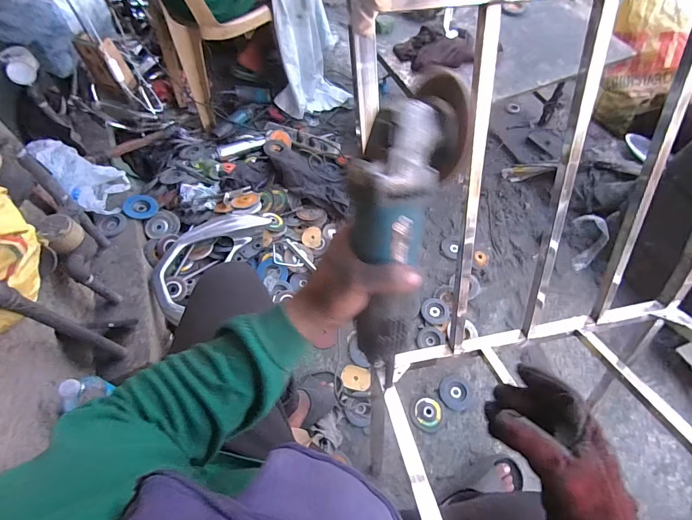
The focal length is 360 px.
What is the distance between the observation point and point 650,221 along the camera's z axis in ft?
3.58

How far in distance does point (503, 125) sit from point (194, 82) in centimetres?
131.0

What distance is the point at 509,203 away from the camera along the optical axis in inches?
54.31

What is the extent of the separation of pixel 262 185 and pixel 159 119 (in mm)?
622

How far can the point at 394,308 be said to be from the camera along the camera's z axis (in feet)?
1.09

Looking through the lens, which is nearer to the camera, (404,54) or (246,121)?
(404,54)

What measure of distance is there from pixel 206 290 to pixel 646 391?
2.431 feet

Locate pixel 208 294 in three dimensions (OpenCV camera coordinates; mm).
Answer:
(-231, 58, 595)

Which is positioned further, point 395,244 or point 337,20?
point 337,20

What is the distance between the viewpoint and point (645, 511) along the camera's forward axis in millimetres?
912

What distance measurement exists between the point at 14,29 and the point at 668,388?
8.006 ft

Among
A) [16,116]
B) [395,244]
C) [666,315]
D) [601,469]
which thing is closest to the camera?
[395,244]

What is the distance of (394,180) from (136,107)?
65.55 inches

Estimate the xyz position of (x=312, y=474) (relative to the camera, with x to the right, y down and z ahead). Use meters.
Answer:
(-0.020, 0.129, 0.213)

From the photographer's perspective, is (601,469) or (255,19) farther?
(255,19)

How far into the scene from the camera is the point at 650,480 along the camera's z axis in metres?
0.94

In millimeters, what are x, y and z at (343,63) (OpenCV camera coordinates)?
(-15, -1009, 1830)

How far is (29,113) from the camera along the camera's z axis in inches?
47.02

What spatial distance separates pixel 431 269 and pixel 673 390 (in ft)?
2.62

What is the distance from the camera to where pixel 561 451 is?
13.61 inches

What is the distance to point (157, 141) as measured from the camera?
140.9cm

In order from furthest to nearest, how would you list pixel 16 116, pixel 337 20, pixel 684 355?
1. pixel 337 20
2. pixel 16 116
3. pixel 684 355

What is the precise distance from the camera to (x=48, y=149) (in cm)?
106.8
